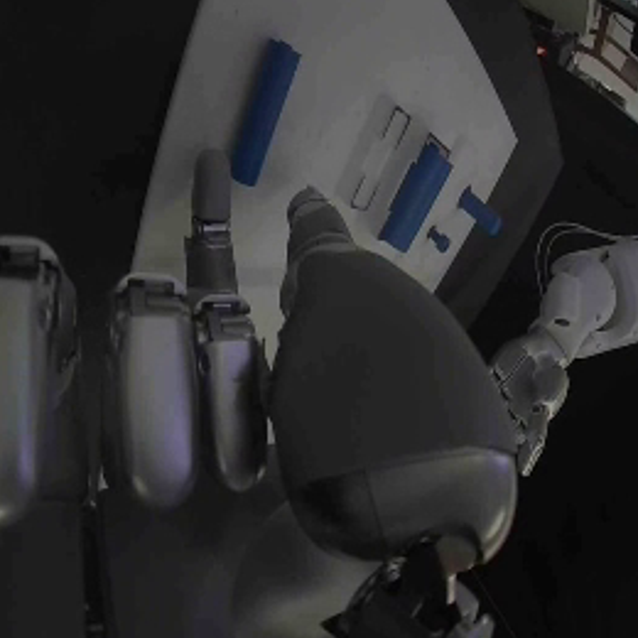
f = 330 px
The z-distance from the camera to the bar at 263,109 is 4.7 inches.
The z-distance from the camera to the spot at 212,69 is 4.3 inches.
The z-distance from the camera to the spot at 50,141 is 3.4 inches.
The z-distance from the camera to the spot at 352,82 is 6.1 inches.
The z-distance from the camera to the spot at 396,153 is 7.7 inches.
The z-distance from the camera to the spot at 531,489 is 28.4 inches.
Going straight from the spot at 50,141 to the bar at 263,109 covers 3.4 inches.
